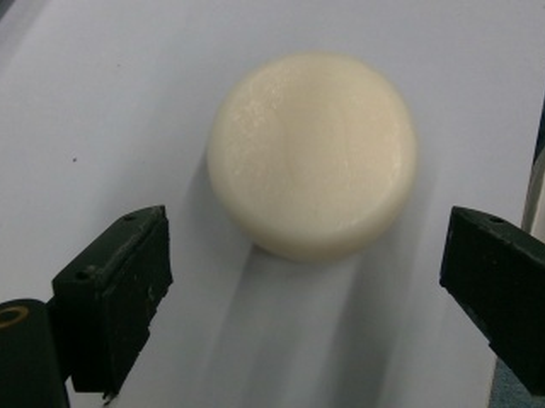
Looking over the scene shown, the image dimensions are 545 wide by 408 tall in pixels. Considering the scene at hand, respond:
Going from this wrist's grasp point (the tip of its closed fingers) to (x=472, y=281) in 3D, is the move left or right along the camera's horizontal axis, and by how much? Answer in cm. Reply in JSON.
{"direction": "right", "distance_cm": 3.5}

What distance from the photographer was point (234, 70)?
0.159 meters

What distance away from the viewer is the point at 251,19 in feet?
0.542

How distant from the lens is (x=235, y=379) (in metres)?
0.131

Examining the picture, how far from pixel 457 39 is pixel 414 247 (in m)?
0.091

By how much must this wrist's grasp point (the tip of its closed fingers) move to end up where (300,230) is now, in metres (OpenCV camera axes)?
(-0.002, 0.000, -0.010)

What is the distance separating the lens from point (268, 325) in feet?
0.440

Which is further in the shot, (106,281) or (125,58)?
(125,58)

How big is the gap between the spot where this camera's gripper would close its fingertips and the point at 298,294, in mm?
34

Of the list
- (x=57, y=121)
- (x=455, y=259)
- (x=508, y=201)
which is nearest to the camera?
(x=455, y=259)

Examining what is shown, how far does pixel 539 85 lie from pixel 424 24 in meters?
0.052

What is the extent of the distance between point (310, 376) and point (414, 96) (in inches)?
4.56

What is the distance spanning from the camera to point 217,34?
6.45 inches

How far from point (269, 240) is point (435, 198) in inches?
2.82

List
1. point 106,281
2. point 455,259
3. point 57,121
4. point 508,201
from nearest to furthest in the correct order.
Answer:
point 106,281 → point 455,259 → point 508,201 → point 57,121

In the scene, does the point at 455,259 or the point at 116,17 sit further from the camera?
the point at 116,17

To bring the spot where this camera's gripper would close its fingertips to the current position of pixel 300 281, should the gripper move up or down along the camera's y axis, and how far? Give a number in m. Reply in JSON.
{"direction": "down", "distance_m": 0.021}

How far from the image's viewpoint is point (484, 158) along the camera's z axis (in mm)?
141

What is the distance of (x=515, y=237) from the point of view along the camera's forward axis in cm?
7.6

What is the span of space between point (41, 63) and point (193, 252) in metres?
0.113

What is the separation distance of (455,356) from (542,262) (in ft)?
0.243

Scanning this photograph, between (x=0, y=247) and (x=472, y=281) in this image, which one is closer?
(x=472, y=281)

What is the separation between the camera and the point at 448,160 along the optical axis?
5.61 inches

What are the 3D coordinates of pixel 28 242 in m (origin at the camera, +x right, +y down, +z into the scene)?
(-0.098, 0.015, 0.148)

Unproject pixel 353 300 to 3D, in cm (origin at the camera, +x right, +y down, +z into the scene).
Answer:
(2.9, 3.5, 13.4)

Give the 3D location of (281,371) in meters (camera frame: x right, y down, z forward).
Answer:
(0.003, 0.059, 0.130)

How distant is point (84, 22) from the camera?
0.559ft
